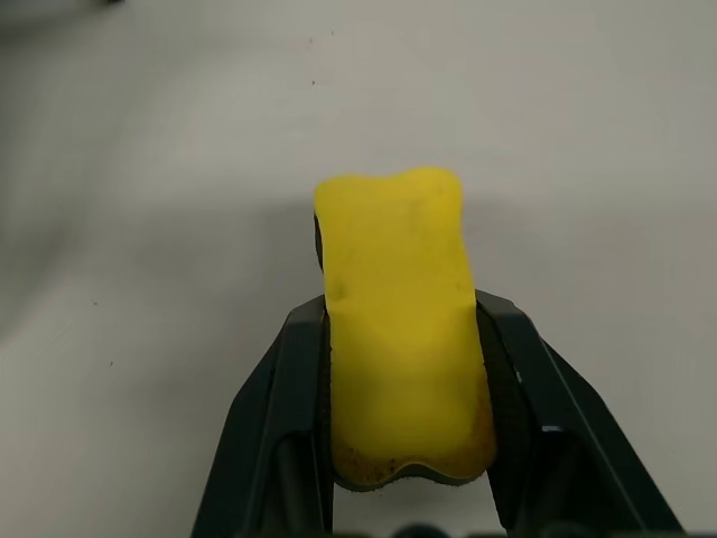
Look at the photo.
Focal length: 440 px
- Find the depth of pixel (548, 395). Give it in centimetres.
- About 6.4 centimetres from the camera.
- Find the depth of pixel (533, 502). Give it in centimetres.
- About 6.5 centimetres from the camera.
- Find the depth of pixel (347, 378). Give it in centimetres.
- About 7.5 centimetres from the camera.
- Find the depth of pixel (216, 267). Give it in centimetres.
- About 12.4 centimetres from the camera.
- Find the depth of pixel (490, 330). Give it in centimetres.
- About 8.0 centimetres from the camera.
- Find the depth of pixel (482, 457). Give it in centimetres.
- About 7.2 centimetres from the camera.
